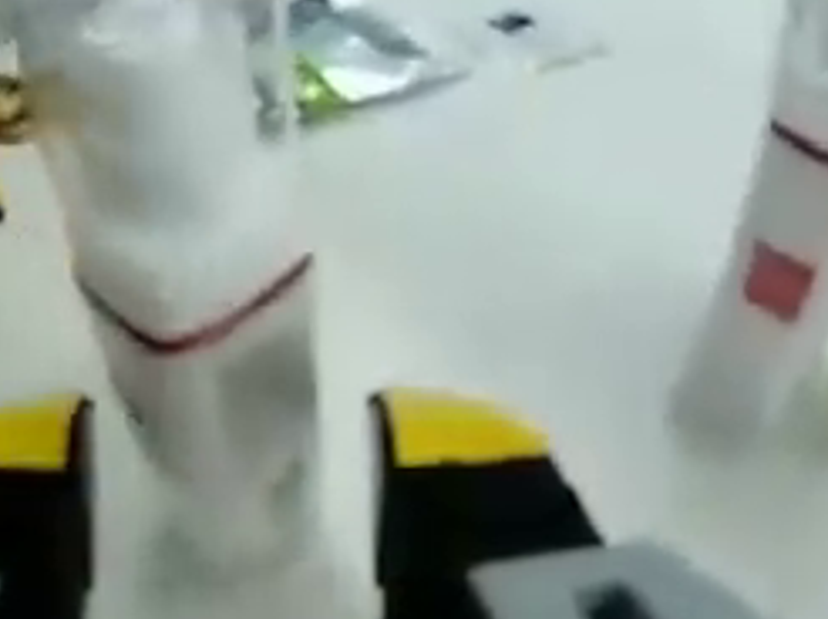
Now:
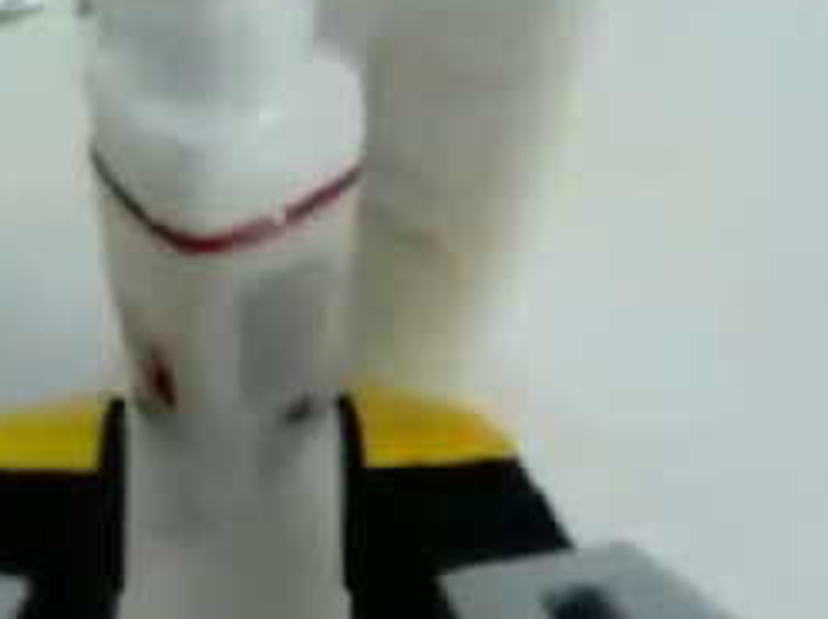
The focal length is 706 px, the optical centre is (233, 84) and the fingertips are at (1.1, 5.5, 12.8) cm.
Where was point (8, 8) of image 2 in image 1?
[436, 73]
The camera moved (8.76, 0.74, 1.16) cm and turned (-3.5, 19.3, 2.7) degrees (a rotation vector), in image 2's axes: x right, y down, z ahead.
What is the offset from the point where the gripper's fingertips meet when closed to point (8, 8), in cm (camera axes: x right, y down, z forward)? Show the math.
In image 1: (436, 73)
Lens distortion: too large to triangulate
Depth ≈ 32.0 cm
Right of the camera ≈ -10.6 cm
Down from the camera ≈ -3.6 cm
From the fingertips = (right, down, depth) − fingertips = (-10.6, -3.6, 32.0) − (1.1, 5.5, 12.8) = (-11.7, -9.1, 19.2) cm
Between the fingers? no
